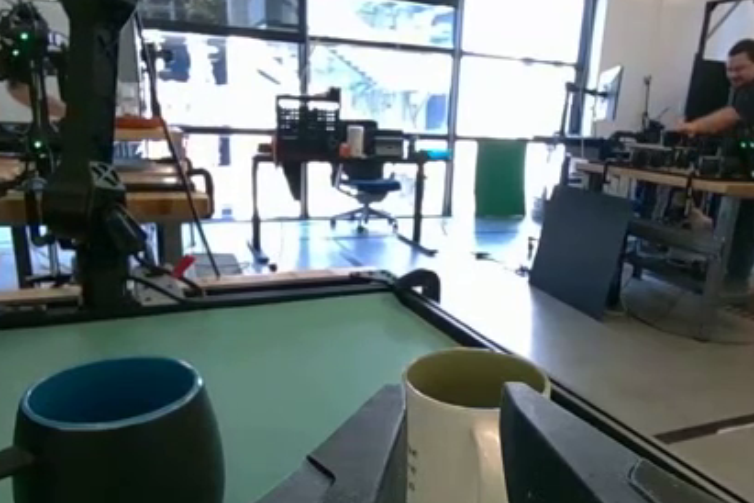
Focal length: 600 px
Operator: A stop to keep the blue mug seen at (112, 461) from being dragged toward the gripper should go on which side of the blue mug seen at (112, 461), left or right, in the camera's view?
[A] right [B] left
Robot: A
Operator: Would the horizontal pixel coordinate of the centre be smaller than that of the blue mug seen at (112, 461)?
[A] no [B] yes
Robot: A
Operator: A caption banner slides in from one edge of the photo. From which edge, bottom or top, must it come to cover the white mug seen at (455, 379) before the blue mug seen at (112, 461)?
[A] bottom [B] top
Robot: B
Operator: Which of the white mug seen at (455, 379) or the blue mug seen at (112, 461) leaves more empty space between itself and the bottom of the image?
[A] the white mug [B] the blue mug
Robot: A
